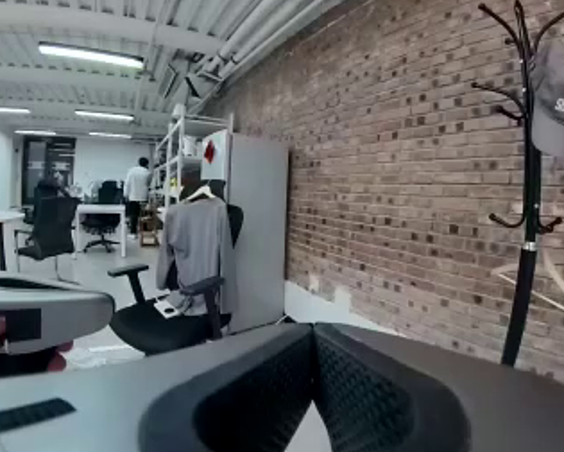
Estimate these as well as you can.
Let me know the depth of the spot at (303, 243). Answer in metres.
approximately 2.16 meters

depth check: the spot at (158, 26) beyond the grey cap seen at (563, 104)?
yes

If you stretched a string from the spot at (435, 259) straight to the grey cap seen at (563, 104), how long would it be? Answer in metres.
approximately 0.97 meters

